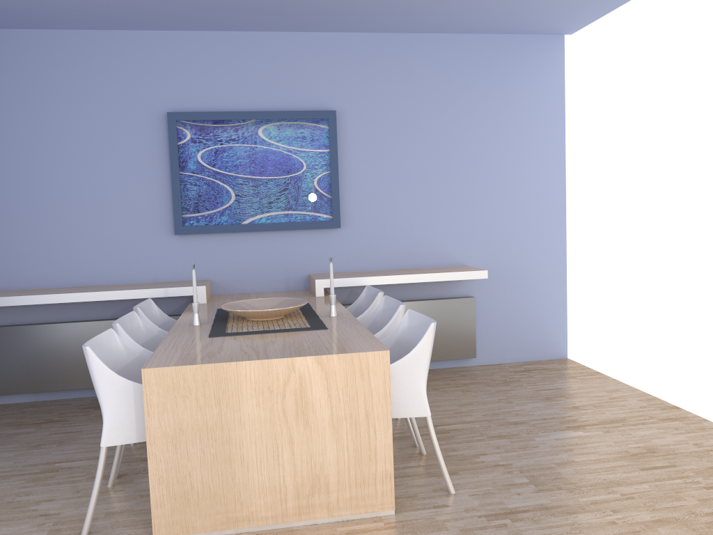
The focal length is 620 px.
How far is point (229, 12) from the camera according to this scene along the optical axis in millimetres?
4203

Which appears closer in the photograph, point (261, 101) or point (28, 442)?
point (28, 442)

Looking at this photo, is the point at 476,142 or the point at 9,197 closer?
the point at 9,197

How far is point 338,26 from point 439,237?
1.81 metres

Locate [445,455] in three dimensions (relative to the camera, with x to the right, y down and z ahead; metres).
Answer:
(0.47, 1.00, 3.28)

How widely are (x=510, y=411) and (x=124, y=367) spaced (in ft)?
7.75

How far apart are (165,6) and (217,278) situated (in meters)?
1.94

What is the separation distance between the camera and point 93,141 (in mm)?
4529

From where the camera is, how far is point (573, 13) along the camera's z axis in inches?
178

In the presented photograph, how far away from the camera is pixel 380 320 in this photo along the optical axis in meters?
3.79

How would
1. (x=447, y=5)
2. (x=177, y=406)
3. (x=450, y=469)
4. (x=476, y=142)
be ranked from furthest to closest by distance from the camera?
(x=476, y=142), (x=447, y=5), (x=450, y=469), (x=177, y=406)

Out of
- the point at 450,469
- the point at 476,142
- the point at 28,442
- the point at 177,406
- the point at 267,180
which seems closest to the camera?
the point at 177,406

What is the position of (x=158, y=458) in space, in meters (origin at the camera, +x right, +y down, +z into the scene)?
(-0.79, 0.76, 2.47)

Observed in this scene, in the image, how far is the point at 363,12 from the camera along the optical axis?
170 inches

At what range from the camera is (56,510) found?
9.23 ft

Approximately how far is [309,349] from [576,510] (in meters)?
1.33

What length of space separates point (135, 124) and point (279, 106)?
3.52 ft

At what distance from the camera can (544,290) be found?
5209 mm

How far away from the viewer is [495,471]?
10.0 ft

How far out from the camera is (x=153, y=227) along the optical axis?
4.64 m

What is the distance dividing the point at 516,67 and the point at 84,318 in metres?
3.90

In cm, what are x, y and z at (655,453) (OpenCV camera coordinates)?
(155, 96, 320)

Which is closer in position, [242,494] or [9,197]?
[242,494]
